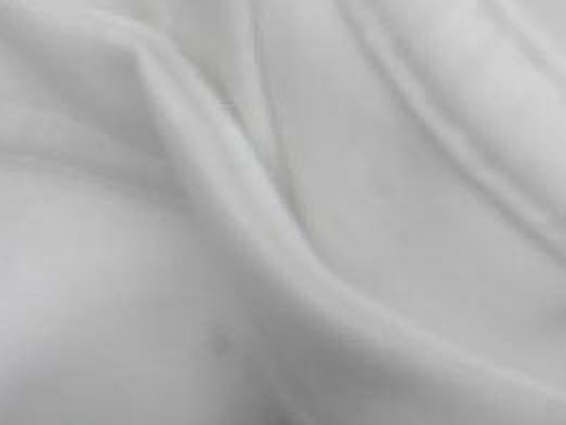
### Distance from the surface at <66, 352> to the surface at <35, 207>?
18 mm

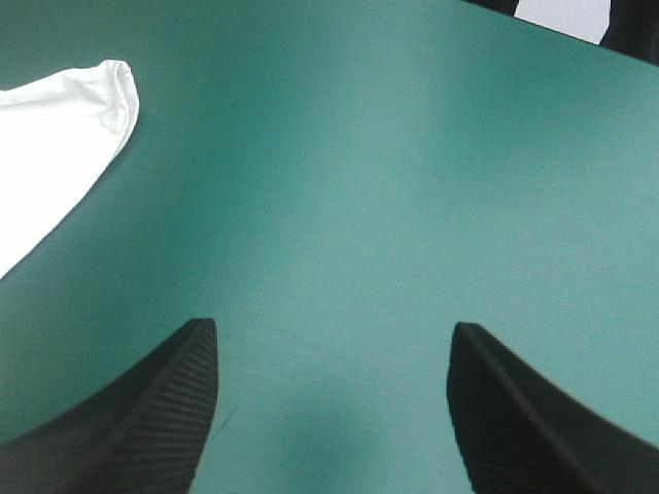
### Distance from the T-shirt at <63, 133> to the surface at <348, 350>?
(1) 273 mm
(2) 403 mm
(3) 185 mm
(1)

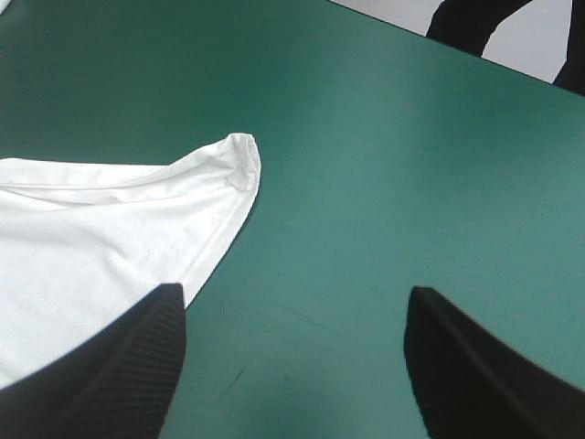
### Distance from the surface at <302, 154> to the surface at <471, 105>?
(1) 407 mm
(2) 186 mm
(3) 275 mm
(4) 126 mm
(2)

